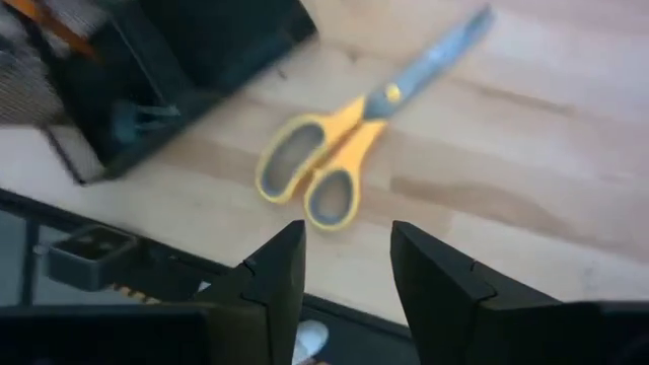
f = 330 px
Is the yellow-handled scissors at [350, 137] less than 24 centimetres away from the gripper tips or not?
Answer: Yes
